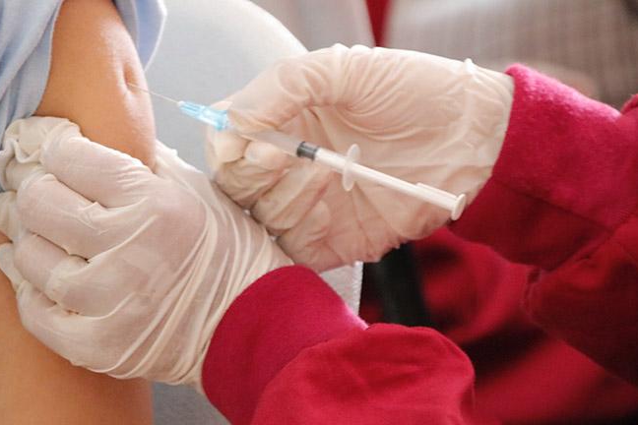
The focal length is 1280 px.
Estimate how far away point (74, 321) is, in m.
0.467
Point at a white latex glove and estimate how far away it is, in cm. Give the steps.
Pixel: (387, 134)
Opposite edges: (219, 184), (511, 101)
Apparent size = sqrt((511 - 219)^2 + (184 - 101)^2) = 304 px
Real size: about 12.2 cm
Depth = focal length * real size / apparent size = 1280 * 12.2 / 304 = 51.4 cm
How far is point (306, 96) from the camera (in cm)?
49.1
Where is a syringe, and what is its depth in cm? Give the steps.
Pixel: (323, 156)
Opposite edges: (128, 83), (462, 207)
Apparent size = sqrt((462 - 128)^2 + (207 - 83)^2) = 356 px
Real size: about 13.2 cm
Depth = focal length * real size / apparent size = 1280 * 13.2 / 356 = 47.5 cm
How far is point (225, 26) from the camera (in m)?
0.603
